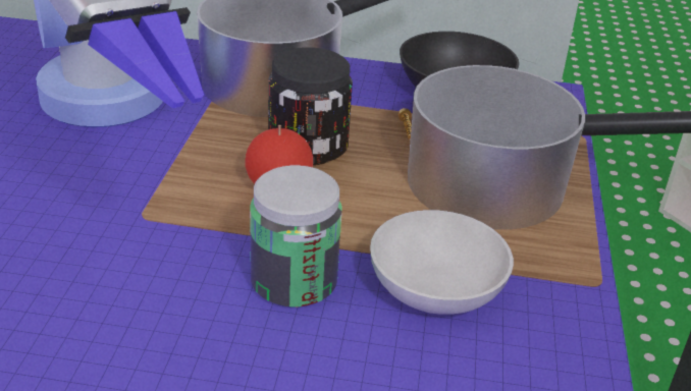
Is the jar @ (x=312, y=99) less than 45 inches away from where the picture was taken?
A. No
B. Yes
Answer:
B
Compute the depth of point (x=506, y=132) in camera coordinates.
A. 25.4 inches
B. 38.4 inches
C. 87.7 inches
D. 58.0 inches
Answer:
B
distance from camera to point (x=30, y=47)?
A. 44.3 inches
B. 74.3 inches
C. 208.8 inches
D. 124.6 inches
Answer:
A
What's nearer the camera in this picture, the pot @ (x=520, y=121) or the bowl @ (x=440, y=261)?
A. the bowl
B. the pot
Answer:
A
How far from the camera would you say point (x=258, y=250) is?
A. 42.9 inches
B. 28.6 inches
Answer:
B
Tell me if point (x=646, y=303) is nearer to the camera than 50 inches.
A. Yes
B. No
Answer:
B
